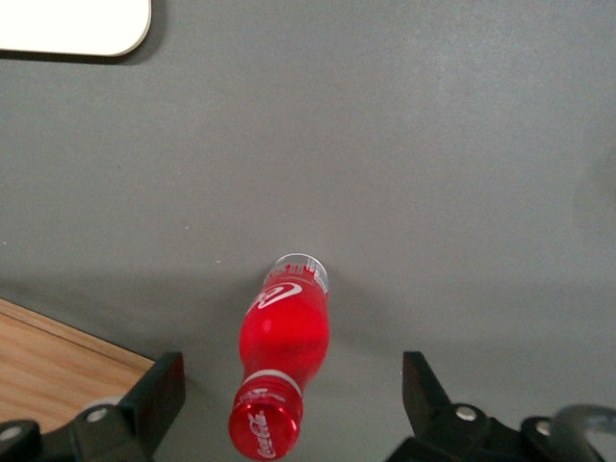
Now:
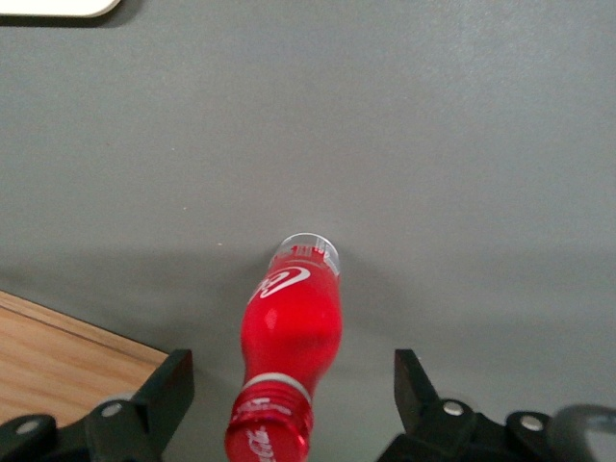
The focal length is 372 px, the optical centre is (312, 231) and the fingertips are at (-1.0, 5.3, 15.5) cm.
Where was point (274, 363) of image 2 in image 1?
[270, 362]
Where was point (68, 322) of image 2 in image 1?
[71, 333]
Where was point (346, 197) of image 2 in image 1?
[336, 222]
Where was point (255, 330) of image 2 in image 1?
[253, 335]
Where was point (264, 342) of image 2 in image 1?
[261, 345]
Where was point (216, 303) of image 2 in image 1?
[211, 317]
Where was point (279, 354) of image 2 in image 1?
[274, 355]
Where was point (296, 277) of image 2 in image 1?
[290, 291]
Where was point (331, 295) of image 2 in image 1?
[321, 308]
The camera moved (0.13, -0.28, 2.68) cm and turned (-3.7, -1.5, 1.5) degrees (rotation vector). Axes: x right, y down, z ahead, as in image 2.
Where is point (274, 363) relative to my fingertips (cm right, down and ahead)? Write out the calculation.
In image 1: (270, 362)
Lens distortion: small
Corrected for the turn = (270, 362) rotated by (3.7, 1.5, -1.5) degrees = (284, 336)
Parallax in y = 336 - 363 = -27 px
Pixels from centre = 336 - 231 = 105 px
Depth = (focal length · move down - pixels from centre · move ahead) / parallax = (372 · (-0.28) - 105 · 2.68) / (-27) = (-104.16 - 281.4) / (-27) = -385.56 / (-27) = 14.3 cm
Right of the camera = (x - centre x) · depth / focal length = (274 - 312) · 14.3 / 372 = -1.5 cm
Down from the camera = (y - centre y) · depth / focal length = (363 - 231) · 14.3 / 372 = 5.1 cm
Offset = (right, down, depth) - fingertips = (-1.5, 5.1, 14.3) - (-1.0, 5.3, 15.5) = (-0.5, -0.2, -1.2) cm
Between the fingers? yes
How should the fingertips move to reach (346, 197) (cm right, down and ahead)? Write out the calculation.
In image 1: (336, 222)
Lens distortion: small
Corrected for the turn = (336, 222) rotated by (3.7, 1.5, -1.5) degrees = (345, 197)
Parallax in x = 345 - 346 = -1 px, too small to triangulate
Depth by eye ≈ 28.8 cm
Right of the camera = (x - centre x) · depth / focal length = (346 - 312) · 28.8 / 372 = 2.6 cm
Down from the camera = (y - centre y) · depth / focal length = (197 - 231) · 28.8 / 372 = -2.6 cm
Offset = (right, down, depth) - fingertips = (2.6, -2.6, 28.8) - (-1.0, 5.3, 15.5) = (3.6, -7.9, 13.3) cm
Between the fingers? no
